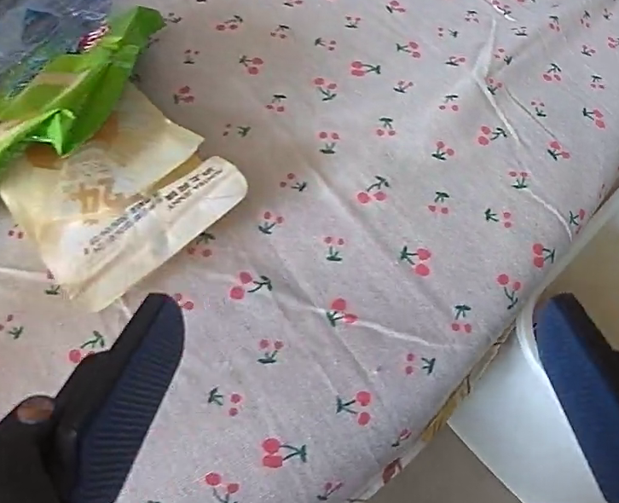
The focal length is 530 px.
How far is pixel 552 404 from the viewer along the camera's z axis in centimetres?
27.3

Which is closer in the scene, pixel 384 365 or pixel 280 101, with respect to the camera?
pixel 384 365

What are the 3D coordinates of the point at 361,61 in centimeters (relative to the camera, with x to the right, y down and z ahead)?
(3.0, -11.1, 29.2)

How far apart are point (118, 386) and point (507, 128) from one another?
0.829 ft

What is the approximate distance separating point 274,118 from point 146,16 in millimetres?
102

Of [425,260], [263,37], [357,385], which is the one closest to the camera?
[357,385]

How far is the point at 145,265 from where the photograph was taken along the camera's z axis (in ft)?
0.697

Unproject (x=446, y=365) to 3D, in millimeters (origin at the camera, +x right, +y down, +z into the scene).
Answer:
(57, 50, 217)

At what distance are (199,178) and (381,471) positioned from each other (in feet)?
0.505

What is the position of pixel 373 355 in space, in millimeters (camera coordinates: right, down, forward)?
(25, 43, 213)

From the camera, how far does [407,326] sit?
220 mm

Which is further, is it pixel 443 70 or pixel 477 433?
pixel 477 433

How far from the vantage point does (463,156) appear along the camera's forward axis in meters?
0.263

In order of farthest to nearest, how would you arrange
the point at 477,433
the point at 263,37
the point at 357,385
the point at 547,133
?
1. the point at 477,433
2. the point at 263,37
3. the point at 547,133
4. the point at 357,385

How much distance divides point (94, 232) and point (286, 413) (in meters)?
0.108

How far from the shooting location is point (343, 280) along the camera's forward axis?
0.761 feet

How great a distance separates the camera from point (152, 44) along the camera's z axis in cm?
29.4

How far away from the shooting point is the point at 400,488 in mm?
469

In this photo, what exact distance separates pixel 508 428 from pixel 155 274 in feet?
0.916

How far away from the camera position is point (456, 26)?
311 mm

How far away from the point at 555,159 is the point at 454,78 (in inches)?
2.93

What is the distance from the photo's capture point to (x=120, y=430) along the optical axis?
0.281 feet
